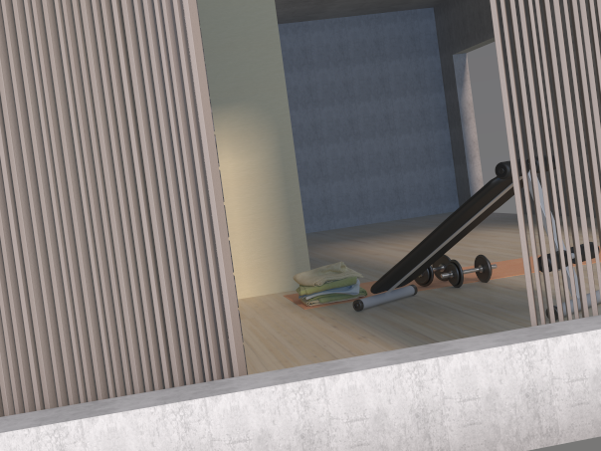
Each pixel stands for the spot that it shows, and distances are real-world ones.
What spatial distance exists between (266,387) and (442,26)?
994 cm

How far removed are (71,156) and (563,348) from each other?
1533 mm

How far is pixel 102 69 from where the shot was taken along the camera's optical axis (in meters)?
2.52

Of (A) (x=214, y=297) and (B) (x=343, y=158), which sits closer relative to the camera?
(A) (x=214, y=297)

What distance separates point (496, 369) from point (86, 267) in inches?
47.9

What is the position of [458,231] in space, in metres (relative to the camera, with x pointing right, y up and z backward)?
(0.83, -0.03, -4.72)

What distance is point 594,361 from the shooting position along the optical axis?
8.62 ft

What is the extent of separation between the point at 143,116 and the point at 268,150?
12.0 feet

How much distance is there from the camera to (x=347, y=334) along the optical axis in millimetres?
4418

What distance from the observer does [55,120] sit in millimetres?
2512

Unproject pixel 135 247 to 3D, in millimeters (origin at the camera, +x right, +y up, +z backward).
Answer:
(-481, -64, -2559)

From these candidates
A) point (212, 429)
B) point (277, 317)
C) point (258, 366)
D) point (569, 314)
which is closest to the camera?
point (212, 429)

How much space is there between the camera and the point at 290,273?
20.5ft

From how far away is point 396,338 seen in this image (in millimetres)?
4173

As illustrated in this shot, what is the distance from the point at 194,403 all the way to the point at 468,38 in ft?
30.4

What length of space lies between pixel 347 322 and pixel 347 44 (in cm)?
753

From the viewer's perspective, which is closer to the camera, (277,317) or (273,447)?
(273,447)

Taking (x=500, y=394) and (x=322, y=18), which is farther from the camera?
(x=322, y=18)

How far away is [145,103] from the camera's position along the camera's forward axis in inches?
101

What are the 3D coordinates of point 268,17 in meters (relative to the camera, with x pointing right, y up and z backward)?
(-0.23, 1.46, -6.16)

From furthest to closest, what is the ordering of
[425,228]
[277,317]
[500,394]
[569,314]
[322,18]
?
[322,18] > [425,228] > [277,317] > [569,314] > [500,394]

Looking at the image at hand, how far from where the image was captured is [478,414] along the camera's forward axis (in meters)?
2.56

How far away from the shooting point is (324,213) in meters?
11.7
